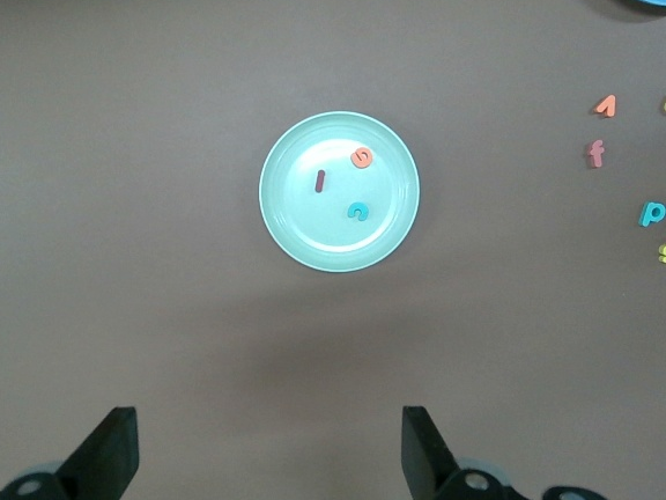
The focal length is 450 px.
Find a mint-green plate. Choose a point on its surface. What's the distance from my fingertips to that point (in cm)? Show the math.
Where the fingertips would meet: at (271, 416), depth ≈ 16.4 cm
Mint-green plate: at (312, 223), depth ≈ 57.6 cm
Forward = object depth − fingertip depth = 57.6 − 16.4 = 41.2 cm
Right of the fingertips ≈ 2.7 cm
Down from the fingertips ≈ -9.2 cm
Straight-line distance = √(forward² + right² + down²) = √(41.2² + 2.7² + (-9.2)²) = 42.3 cm
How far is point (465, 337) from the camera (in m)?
0.597
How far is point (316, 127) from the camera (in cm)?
55.3
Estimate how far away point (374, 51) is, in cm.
55.1
